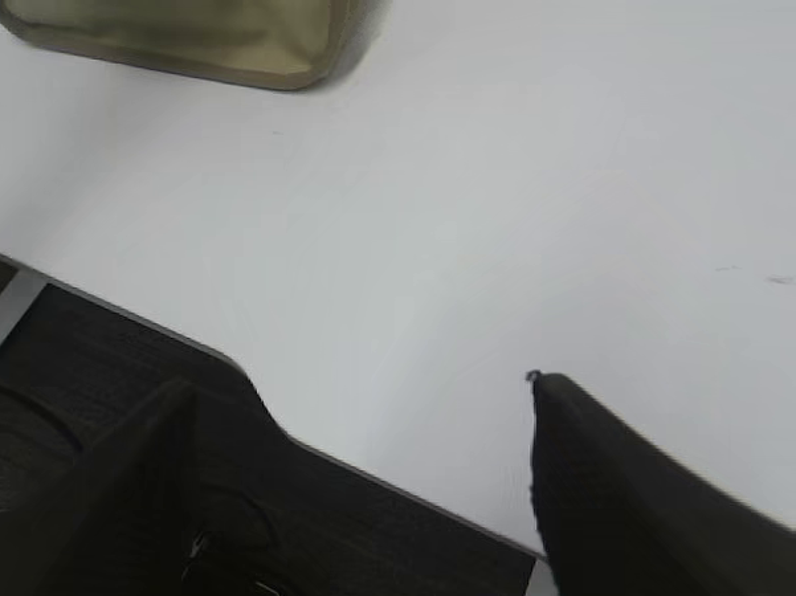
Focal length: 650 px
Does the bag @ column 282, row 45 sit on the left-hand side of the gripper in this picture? yes
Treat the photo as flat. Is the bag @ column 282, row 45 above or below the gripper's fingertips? above
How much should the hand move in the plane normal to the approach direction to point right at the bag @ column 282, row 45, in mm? left: 45 mm, up: 47 mm
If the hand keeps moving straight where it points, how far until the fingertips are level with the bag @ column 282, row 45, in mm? about 316 mm
